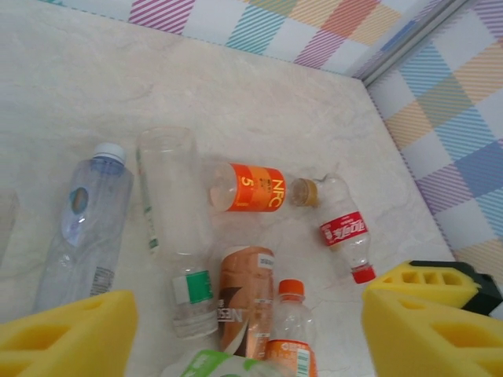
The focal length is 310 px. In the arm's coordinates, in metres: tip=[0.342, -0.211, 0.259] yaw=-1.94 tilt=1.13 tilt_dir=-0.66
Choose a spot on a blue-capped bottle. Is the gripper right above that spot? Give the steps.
Blue-capped bottle: at (82, 255)
Going straight down, the gripper lands at: (103, 362)
Error right in the image: about -0.041 m
Error up in the image: about 0.074 m
Image right, in the arm's axes = (cos(yaw), sin(yaw)) = (cos(-1.94), sin(-1.94)) = (-0.361, -0.933)
Image up, in the arm's axes = (-sin(yaw), cos(yaw)) = (0.933, -0.361)
Move = error right * image right + error up * image up = -0.041 * (-0.361, -0.933) + 0.074 * (0.933, -0.361) = (0.084, 0.012) m
Goal = tip + move = (0.342, -0.211) + (0.084, 0.012) = (0.426, -0.199) m
Distance to move = sqrt(0.084^2 + 0.012^2) = 0.085 m
Lined up (within 0.02 m)? 0.085 >= 0.02, so no
